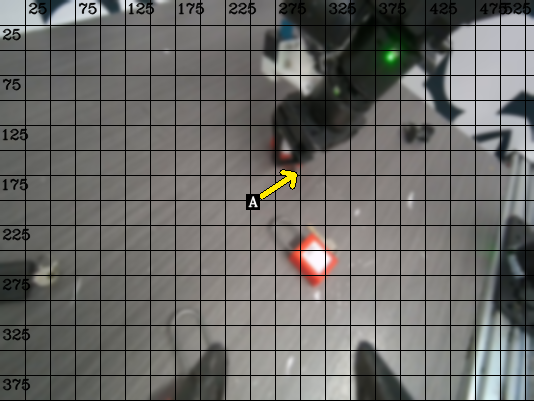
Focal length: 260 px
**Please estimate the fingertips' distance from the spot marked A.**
Approximately 30.2 cm

